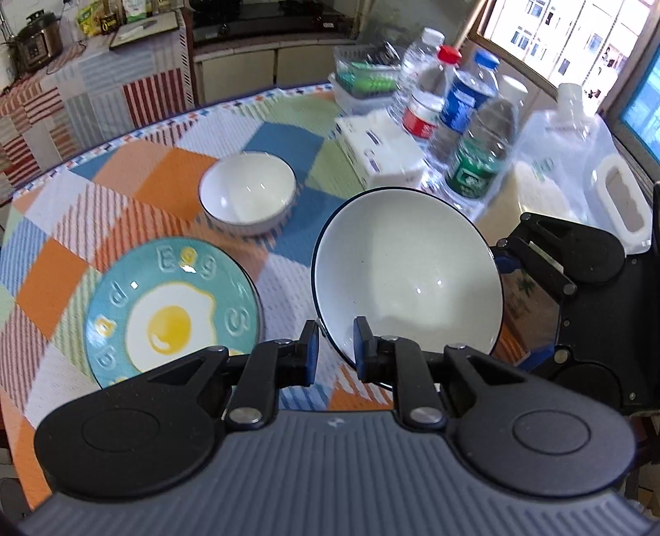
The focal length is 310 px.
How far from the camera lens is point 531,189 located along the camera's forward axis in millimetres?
272

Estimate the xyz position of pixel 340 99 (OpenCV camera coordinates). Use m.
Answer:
(0.015, -0.295, 0.535)

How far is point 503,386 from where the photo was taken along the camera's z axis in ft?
0.214

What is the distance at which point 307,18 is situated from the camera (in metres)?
1.059

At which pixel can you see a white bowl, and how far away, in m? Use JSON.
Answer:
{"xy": [248, 198], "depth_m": 0.383}

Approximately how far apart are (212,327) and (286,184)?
7.55 inches

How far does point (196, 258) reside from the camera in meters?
0.316

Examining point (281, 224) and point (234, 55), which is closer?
point (281, 224)

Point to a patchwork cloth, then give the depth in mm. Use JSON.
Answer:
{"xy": [136, 173], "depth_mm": 415}

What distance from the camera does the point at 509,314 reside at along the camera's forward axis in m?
0.335

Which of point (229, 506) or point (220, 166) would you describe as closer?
point (229, 506)

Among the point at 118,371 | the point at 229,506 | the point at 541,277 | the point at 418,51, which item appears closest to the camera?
the point at 229,506

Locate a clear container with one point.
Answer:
(363,78)

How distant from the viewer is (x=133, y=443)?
4.4 centimetres

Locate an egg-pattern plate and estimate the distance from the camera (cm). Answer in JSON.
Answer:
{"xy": [173, 313], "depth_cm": 29.3}

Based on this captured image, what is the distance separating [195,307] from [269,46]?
1204 mm

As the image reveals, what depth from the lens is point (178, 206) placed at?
0.392m

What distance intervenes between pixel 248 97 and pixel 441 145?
0.393 metres

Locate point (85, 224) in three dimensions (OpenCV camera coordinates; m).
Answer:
(-0.376, -0.046, 0.355)

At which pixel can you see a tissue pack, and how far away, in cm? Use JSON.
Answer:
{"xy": [380, 149], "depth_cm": 41.8}

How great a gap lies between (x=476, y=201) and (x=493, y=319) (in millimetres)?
253

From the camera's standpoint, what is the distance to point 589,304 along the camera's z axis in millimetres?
122
